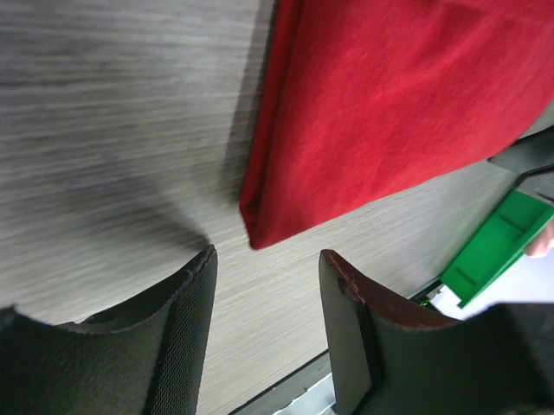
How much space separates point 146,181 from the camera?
0.109m

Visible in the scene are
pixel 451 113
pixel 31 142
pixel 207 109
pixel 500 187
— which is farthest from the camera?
pixel 500 187

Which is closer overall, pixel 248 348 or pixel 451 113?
pixel 451 113

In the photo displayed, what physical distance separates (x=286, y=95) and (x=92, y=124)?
5.7 centimetres

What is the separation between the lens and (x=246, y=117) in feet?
0.383

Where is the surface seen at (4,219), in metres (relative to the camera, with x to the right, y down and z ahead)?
(-0.073, 0.003, 0.089)

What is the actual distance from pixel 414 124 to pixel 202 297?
0.393 feet

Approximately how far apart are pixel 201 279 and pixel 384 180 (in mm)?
104

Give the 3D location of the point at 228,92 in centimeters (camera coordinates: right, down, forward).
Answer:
(-1.5, -3.7, 10.7)

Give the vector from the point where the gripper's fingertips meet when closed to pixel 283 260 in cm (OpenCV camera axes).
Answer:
(0.7, 1.2, 5.4)

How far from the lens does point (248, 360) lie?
0.281 m

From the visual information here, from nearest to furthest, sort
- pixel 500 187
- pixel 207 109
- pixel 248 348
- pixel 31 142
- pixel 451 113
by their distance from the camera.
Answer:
pixel 31 142 → pixel 207 109 → pixel 451 113 → pixel 248 348 → pixel 500 187

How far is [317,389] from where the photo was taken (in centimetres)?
54.7

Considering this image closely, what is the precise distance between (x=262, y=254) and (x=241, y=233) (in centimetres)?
2.9

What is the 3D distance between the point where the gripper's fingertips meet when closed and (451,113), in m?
0.111

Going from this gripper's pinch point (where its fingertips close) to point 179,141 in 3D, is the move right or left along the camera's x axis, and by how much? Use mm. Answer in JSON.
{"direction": "left", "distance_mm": 28}

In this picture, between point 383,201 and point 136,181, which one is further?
point 383,201

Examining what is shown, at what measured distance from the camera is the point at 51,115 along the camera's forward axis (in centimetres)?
8.0

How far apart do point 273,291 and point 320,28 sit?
16.6 cm

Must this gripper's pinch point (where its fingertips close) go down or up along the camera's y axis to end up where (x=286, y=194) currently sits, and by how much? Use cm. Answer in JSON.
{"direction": "up", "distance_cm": 2.4}

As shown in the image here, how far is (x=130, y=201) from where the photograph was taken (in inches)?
4.34

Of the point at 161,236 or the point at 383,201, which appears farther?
the point at 383,201

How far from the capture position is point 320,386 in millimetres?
551

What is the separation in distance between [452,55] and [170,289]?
0.137 metres

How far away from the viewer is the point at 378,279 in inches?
14.47

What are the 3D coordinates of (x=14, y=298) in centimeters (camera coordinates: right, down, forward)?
(-8.4, 2.8, 10.7)

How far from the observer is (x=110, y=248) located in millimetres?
118
